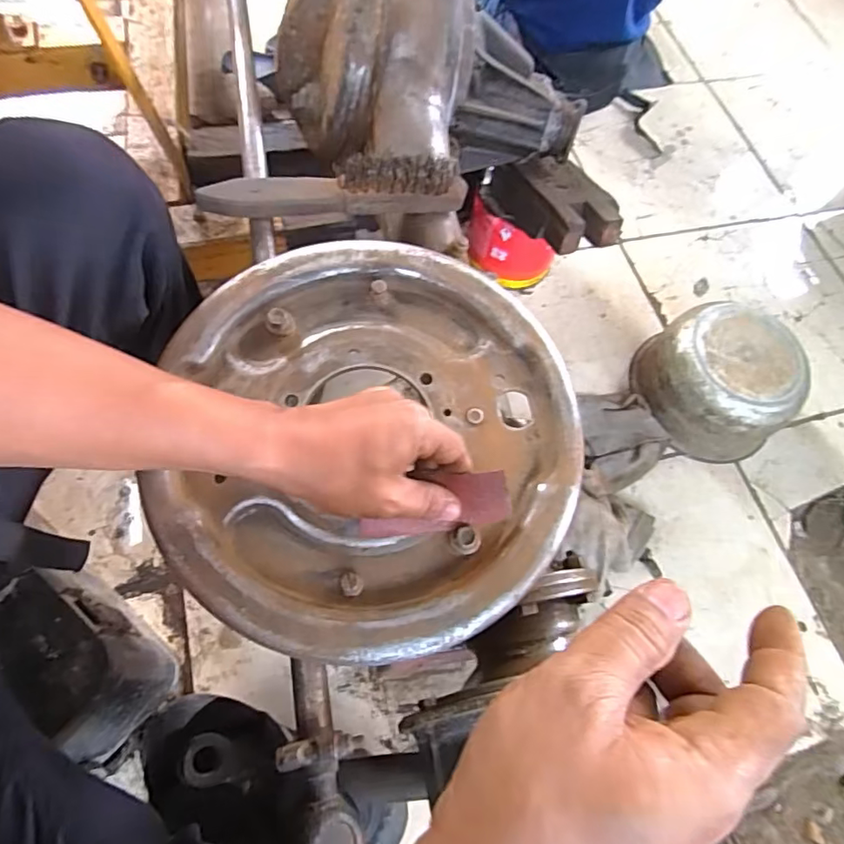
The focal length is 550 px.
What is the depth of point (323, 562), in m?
0.370
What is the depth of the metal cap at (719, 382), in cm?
83.2
